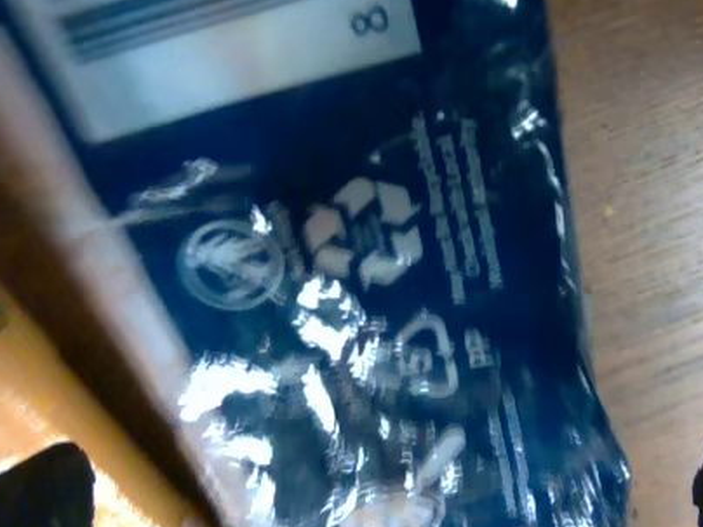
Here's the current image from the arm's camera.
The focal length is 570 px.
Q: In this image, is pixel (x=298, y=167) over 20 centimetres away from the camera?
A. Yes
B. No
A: B. No
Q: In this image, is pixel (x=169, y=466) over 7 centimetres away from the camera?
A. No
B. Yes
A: B. Yes
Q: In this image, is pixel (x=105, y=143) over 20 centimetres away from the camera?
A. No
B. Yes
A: A. No
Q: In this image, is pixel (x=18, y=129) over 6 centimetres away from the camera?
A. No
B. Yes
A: B. Yes
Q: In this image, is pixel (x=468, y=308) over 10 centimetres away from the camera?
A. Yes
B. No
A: A. Yes
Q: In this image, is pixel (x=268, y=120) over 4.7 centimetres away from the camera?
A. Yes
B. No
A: A. Yes
